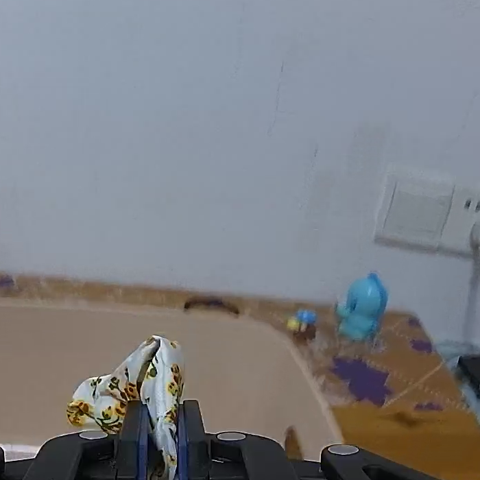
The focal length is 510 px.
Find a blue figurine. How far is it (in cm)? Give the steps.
Location: (362, 310)
Edges: (350, 338), (373, 272)
Size in the image = √((373 - 350)² + (338 - 272)²) = 70 px
Real size ≈ 7.6 cm
Distance = focal length · real size / size in the image = 510 · 7.6 / 70 = 55.4 cm
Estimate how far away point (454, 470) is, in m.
0.358
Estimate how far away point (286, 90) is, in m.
0.500
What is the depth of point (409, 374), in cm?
47.9
